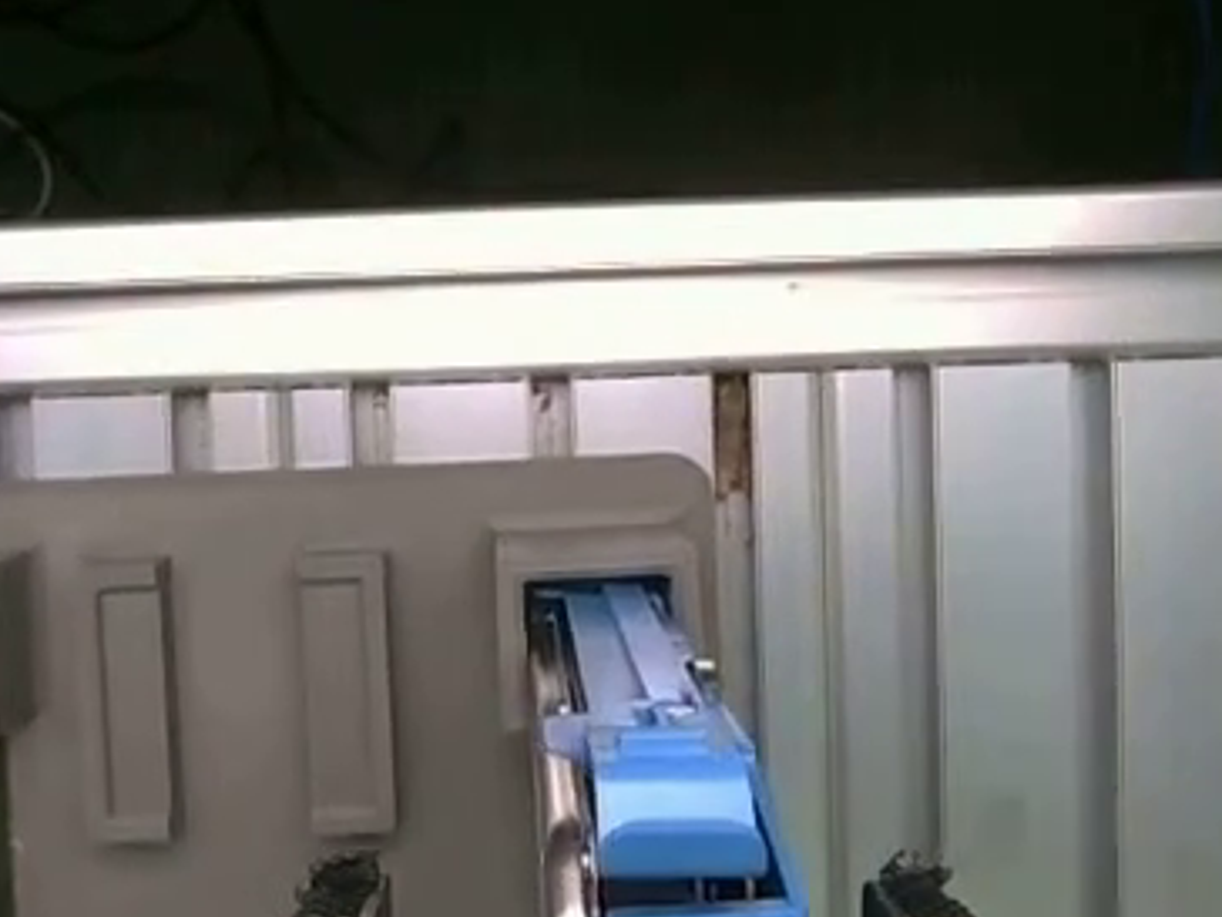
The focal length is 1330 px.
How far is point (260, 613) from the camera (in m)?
0.285
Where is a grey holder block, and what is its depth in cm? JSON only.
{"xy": [337, 582], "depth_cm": 27.8}
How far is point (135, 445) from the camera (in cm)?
29.2
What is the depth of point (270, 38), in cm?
111.7
